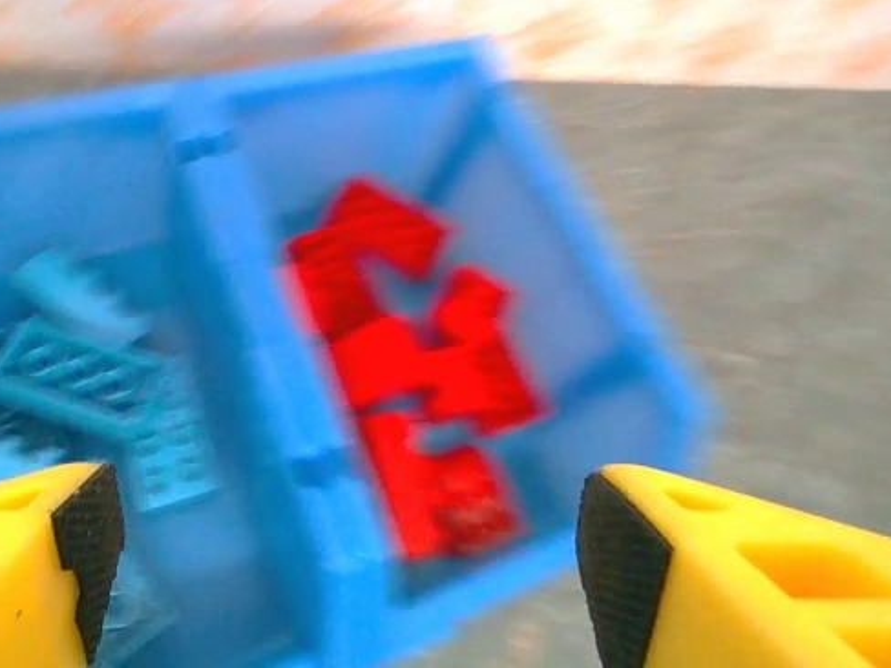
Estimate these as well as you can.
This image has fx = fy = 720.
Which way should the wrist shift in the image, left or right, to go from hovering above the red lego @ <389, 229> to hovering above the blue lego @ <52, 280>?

left

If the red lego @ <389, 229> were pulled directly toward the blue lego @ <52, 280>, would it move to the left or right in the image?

left

